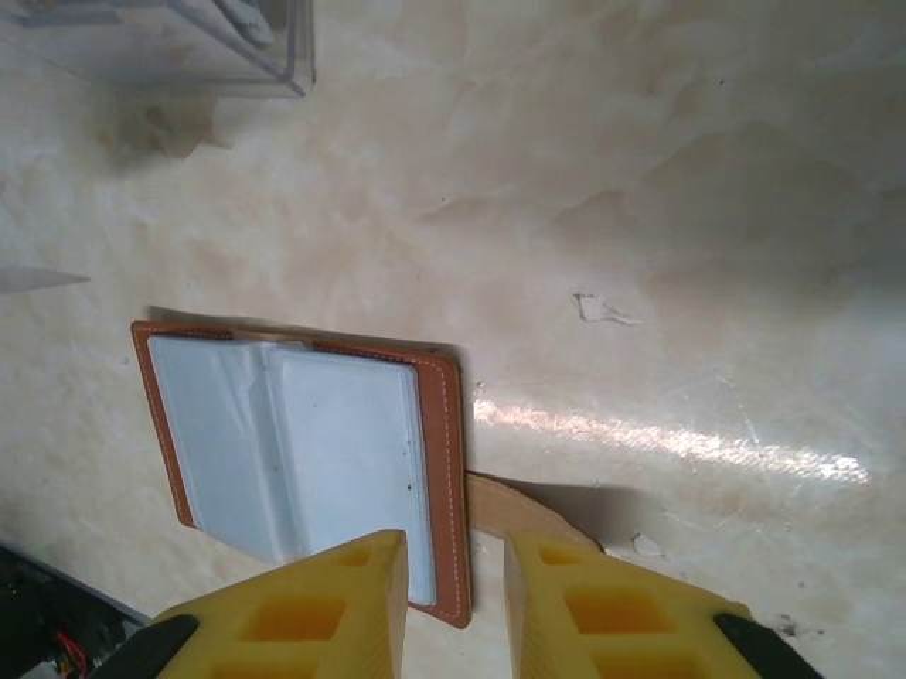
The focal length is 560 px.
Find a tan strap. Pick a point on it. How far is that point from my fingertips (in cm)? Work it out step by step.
Where the fingertips would meet: pixel (457, 555), depth ≈ 9.3 cm
Tan strap: pixel (501, 509), depth ≈ 18.1 cm
Forward = object depth - fingertip depth = 18.1 - 9.3 = 8.8 cm
Right of the fingertips ≈ 1.5 cm
Down from the fingertips ≈ 1.8 cm
Total distance = sqrt(forward^2 + right^2 + down^2) = sqrt(8.8^2 + 1.5^2 + 1.8^2) = 9.1 cm
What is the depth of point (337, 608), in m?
0.068
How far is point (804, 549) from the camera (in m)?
0.141
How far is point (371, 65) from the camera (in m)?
0.158
